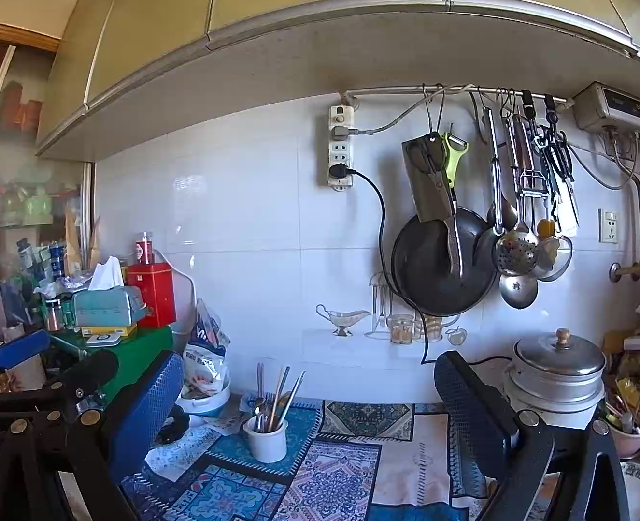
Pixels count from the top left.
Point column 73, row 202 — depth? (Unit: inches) 34.3 in.
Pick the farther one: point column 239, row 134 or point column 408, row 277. Point column 239, row 134.
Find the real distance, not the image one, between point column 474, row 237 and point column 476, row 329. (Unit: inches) 9.2 in.
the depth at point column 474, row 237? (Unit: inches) 21.5 in.
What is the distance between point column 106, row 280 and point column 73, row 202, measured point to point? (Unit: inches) 20.0 in.
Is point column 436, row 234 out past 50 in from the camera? No.
